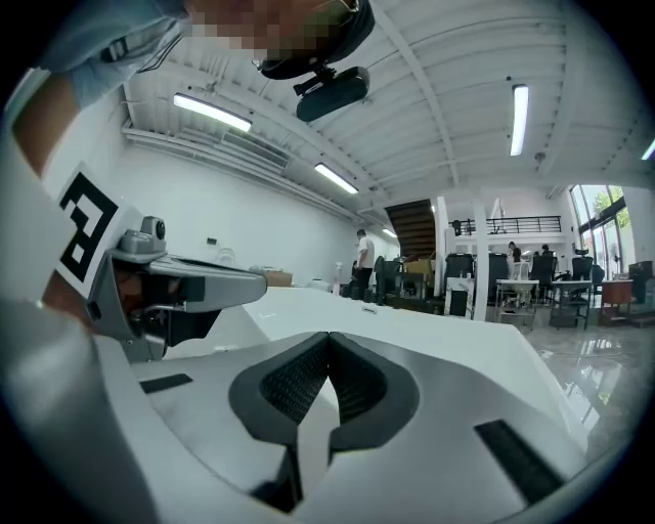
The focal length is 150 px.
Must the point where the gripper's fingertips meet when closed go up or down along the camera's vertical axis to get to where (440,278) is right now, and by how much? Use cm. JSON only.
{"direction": "down", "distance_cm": 47.8}

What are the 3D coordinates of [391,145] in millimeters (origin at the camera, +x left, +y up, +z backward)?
(-1108, 1981, -2332)

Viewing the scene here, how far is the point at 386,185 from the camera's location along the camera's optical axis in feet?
12.086

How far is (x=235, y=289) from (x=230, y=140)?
10.790 feet

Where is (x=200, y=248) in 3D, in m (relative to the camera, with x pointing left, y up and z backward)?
(2.510, 0.155, -2.492)

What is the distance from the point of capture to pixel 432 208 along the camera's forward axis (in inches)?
150.25

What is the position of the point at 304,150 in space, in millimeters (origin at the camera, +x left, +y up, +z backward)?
(498, 2083, -2705)

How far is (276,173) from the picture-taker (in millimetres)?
3092

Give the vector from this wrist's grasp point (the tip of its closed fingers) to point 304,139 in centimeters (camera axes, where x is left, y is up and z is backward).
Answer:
(40.7, 196.8, -207.6)

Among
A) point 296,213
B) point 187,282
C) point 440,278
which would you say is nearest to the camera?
point 187,282

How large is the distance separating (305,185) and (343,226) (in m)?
1.912

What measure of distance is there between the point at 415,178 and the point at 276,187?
3326 mm

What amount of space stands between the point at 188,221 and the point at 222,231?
0.704 meters

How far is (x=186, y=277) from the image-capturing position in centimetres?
9.9

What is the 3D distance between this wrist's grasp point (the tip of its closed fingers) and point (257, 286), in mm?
75

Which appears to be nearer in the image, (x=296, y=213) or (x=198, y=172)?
(x=198, y=172)

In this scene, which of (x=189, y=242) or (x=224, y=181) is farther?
(x=224, y=181)

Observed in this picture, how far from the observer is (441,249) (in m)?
3.319

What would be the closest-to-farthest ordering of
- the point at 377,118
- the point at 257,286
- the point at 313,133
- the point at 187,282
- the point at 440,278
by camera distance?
1. the point at 187,282
2. the point at 257,286
3. the point at 377,118
4. the point at 313,133
5. the point at 440,278

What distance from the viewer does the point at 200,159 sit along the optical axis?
2.300m

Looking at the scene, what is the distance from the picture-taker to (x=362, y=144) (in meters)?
2.428

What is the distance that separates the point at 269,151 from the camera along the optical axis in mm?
2494

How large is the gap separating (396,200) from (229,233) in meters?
4.091

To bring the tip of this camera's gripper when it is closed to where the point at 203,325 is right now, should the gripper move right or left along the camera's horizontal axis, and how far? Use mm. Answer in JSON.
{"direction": "left", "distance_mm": 126}

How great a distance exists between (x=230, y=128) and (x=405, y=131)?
298.2 centimetres

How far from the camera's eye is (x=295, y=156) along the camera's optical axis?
8.845 ft

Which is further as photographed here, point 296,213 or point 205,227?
point 296,213
